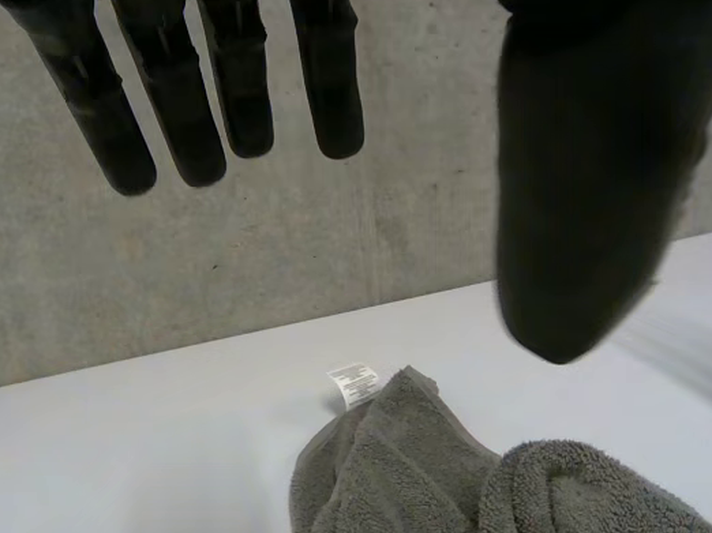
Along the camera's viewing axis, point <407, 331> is 678 millimeters out.
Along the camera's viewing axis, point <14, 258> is 614 millimeters out.
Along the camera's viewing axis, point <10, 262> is 614 millimeters out.
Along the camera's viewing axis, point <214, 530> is 418 millimeters out.
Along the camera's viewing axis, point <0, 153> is 577 millimeters out.
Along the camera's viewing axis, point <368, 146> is 690 millimeters out.
